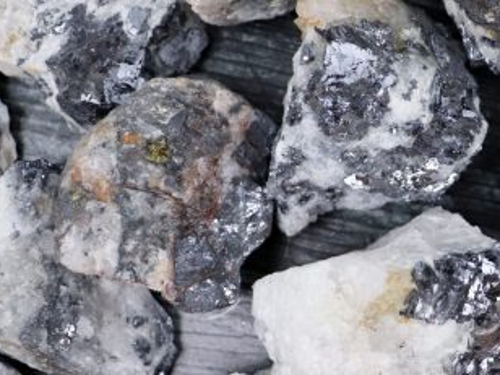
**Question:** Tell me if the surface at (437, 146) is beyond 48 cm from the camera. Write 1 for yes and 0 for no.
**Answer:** 0

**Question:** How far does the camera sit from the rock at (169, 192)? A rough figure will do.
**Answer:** 29 cm

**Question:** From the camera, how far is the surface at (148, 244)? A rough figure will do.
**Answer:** 29 cm

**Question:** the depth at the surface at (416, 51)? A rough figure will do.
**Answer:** 28 cm

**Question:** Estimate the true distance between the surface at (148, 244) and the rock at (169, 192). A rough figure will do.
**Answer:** 1 cm

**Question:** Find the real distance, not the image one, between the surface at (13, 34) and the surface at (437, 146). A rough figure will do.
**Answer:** 8 cm

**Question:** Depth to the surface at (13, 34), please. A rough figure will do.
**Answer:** 30 cm

